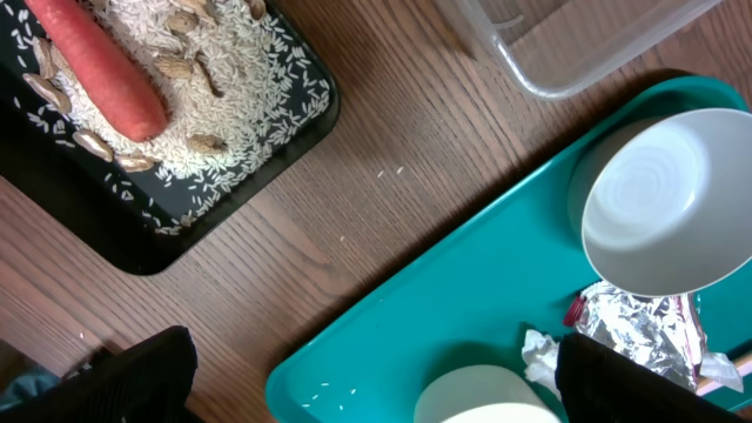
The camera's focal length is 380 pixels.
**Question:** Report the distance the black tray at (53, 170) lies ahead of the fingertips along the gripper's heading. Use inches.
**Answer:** 6.2in

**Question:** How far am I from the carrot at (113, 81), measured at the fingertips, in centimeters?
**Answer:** 21.3cm

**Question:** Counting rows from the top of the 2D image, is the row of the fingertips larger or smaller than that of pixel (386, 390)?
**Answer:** Smaller

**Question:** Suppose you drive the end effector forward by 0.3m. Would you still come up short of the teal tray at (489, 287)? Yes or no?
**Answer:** No

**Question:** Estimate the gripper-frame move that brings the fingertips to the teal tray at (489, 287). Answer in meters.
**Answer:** Right: 0.087m, down: 0.110m, forward: 0.169m

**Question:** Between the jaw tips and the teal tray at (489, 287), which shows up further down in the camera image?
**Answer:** The jaw tips

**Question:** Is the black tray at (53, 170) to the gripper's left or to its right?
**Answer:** Left

